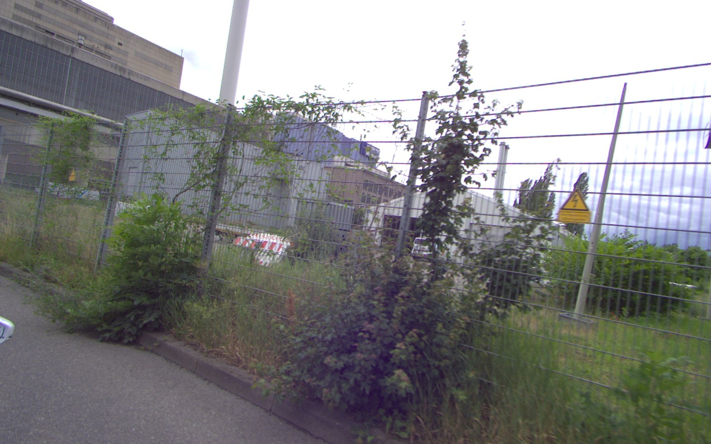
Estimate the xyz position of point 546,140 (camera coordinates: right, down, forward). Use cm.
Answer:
(141, -66, 272)

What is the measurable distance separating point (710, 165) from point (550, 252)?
101cm

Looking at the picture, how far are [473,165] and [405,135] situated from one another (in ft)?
2.09

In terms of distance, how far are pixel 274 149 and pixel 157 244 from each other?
5.53 feet

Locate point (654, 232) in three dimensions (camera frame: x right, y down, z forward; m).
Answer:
(1.84, 0.00, 2.27)

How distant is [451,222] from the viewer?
9.83ft

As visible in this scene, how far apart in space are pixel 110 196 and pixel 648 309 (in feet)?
45.9

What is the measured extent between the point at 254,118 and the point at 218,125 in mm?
698

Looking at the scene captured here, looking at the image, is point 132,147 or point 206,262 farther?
point 132,147

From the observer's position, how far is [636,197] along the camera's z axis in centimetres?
233

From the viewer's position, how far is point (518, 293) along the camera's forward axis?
8.96 ft

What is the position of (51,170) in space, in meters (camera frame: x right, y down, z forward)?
(-5.85, -1.13, 6.99)

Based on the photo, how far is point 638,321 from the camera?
33.3ft

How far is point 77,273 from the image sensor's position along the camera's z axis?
5.60m

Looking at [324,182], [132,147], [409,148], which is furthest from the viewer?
[132,147]

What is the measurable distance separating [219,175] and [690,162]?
14.2 ft

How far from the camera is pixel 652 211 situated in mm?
2277

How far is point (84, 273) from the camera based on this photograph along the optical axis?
17.9 feet

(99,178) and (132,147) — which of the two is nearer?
(132,147)

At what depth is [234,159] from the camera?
4.39 metres

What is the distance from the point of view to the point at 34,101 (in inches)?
2779

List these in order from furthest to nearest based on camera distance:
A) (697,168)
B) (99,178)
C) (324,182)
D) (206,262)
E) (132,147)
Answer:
1. (99,178)
2. (132,147)
3. (206,262)
4. (324,182)
5. (697,168)

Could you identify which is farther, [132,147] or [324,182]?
[132,147]
